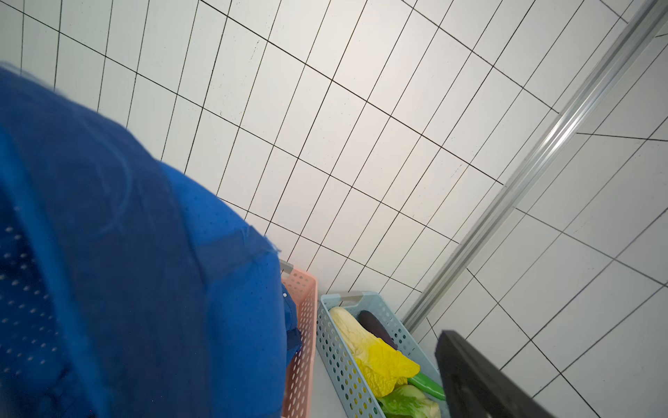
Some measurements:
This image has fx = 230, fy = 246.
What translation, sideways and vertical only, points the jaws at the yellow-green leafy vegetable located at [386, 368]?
10.7 cm to the right, 32.8 cm down
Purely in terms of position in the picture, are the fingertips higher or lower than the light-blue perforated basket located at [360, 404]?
higher
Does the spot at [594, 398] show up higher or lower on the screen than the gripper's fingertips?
lower
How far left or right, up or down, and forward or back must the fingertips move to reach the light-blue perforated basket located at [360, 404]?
5.9 cm to the right, 35.7 cm down, 15.1 cm forward
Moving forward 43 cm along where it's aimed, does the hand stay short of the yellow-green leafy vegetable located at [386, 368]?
no
